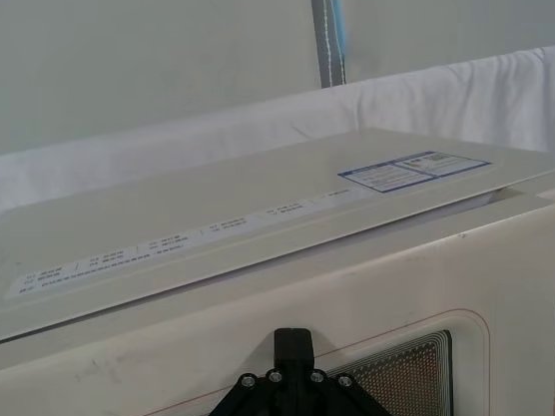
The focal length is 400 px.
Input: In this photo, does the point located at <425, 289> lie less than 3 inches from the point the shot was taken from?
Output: nope
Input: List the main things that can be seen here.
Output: Off-white casing with lid, printed labels, mesh panel, black gripper, white fabric, pale wall
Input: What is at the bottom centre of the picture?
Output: It is part of a black gripper with silver screws.
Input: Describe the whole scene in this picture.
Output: A large off-white appliance-like casing with a flat lid fills most of the view, with printed labels on the lid and a dark mesh panel set into the front. Black gripper parts with screws poke in at the bottom, and white fabric and a plain pale wall are behind.
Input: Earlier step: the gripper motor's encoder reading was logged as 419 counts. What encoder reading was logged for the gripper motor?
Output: The logged encoder reading was 419 counts.
